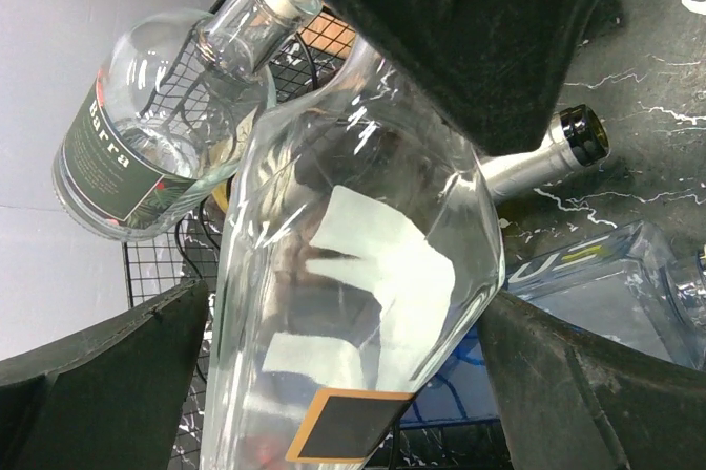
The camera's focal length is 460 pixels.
Moving the white cap at pixel (288, 4) horizontally to reach the green labelled bottle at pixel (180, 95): right or left?
[A] left
[B] right
[A] left

in the photo, does the green labelled bottle have to go down or up to get to the white cap at pixel (288, 4)?
[A] up
[B] down
[A] up

